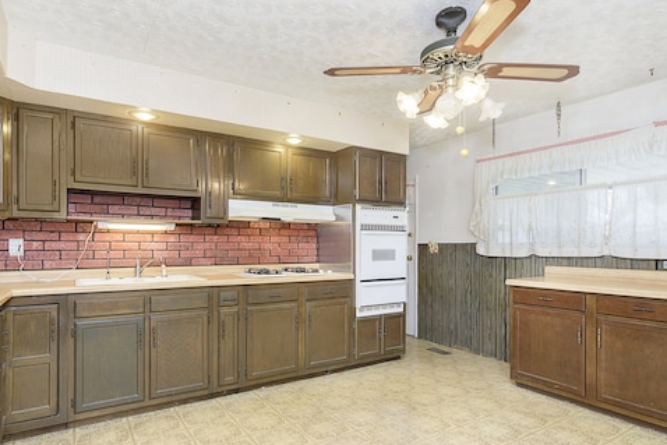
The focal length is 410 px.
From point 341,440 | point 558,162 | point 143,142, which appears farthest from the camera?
point 558,162

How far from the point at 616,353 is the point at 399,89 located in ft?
8.10

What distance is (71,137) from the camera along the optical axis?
113 inches

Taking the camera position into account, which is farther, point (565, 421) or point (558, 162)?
point (558, 162)

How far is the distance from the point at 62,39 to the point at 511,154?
3903mm

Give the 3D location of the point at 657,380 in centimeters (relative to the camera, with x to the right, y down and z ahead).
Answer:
(205, 100, 261)

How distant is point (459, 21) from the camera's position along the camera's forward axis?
7.53 feet

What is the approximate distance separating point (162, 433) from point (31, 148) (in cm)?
210

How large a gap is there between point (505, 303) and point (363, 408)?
209 centimetres

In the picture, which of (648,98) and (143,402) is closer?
(143,402)

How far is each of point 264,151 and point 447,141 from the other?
2.39 meters

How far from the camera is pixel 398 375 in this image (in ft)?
12.1

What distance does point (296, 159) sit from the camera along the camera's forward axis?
3.92 metres

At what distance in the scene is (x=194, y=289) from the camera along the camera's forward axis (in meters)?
3.03

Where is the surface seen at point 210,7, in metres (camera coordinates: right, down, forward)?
(-0.68, -1.17, 2.26)

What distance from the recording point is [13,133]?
269 centimetres

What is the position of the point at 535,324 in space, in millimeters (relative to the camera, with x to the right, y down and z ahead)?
(1614, 823, 3298)

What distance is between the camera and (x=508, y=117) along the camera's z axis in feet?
13.8

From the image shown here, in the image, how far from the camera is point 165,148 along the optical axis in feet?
10.6

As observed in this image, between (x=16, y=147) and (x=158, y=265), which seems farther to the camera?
(x=158, y=265)

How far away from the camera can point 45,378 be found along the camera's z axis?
8.12 feet

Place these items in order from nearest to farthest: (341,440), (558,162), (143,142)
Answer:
(341,440) < (143,142) < (558,162)

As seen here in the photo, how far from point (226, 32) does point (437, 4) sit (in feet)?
4.05
